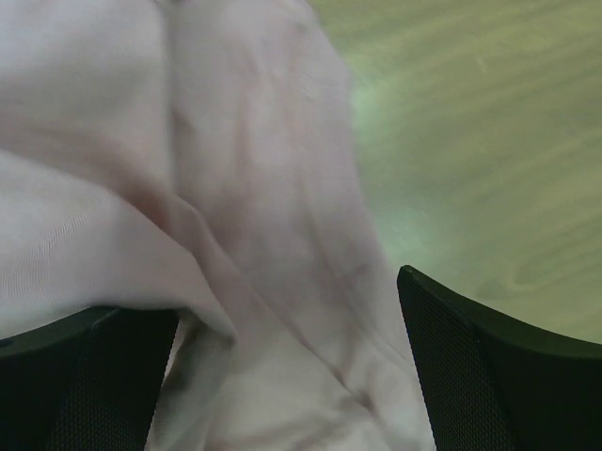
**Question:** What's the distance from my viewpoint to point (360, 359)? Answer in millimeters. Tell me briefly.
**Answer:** Point (360, 359) sits 184 millimeters from the camera.

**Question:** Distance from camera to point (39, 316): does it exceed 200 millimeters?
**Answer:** No

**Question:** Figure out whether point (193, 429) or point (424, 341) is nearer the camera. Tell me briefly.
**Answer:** Measured from the camera, the closer of point (424, 341) and point (193, 429) is point (424, 341).

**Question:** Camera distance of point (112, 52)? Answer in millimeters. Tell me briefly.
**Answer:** In camera coordinates, point (112, 52) has a depth of 147 millimeters.

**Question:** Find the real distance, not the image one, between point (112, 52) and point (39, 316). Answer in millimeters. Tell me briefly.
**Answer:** From point (112, 52) to point (39, 316) it is 104 millimeters.

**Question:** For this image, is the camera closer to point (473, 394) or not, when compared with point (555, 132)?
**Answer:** Yes

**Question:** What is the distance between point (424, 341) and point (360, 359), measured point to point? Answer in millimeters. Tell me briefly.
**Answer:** A string stretched from point (424, 341) to point (360, 359) would measure 72 millimeters.

